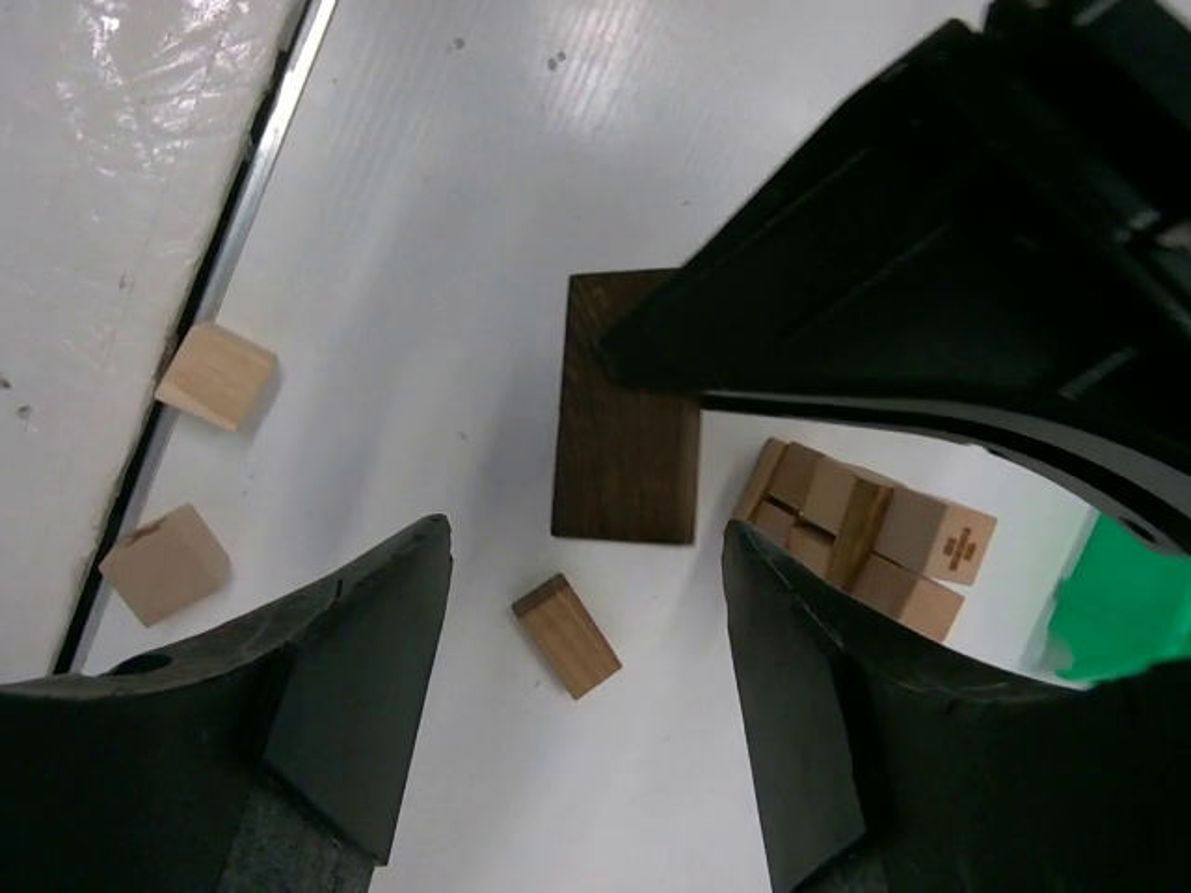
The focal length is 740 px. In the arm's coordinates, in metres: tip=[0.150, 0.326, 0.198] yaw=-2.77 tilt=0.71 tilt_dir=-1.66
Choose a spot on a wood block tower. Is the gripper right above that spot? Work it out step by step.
Wood block tower: pixel (866, 531)
Going straight down, the gripper lands at: (573, 521)
Error right in the image ~ 0.159 m
Error up in the image ~ -0.059 m
Image right, in the arm's axes = (cos(yaw), sin(yaw)) = (cos(-2.77), sin(-2.77)) = (-0.932, -0.363)
Image up, in the arm's axes = (-sin(yaw), cos(yaw)) = (0.363, -0.932)
Move = error right * image right + error up * image up = 0.159 * (-0.932, -0.363) + (-0.059) * (0.363, -0.932) = (-0.170, -0.003) m
Goal = tip + move = (0.150, 0.326) + (-0.170, -0.003) = (-0.020, 0.323) m
Length of the move = sqrt((-0.170)**2 + (-0.003)**2) = 0.170 m
Lined up (within 0.02 m)? 0.170 >= 0.02, so no
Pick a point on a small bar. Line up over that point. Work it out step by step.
Small bar: pixel (568, 635)
Going straight down, the gripper lands at: (573, 521)
Error right in the image ~ 0.049 m
Error up in the image ~ -0.125 m
Image right, in the arm's axes = (cos(yaw), sin(yaw)) = (cos(-2.77), sin(-2.77)) = (-0.932, -0.363)
Image up, in the arm's axes = (-sin(yaw), cos(yaw)) = (0.363, -0.932)
Move = error right * image right + error up * image up = 0.049 * (-0.932, -0.363) + (-0.125) * (0.363, -0.932) = (-0.091, 0.099) m
Goal = tip + move = (0.150, 0.326) + (-0.091, 0.099) = (0.059, 0.425) m
Length of the move = sqrt((-0.091)**2 + 0.099**2) = 0.134 m
Lined up before moving (within 0.02 m)? 0.134 >= 0.02, so no
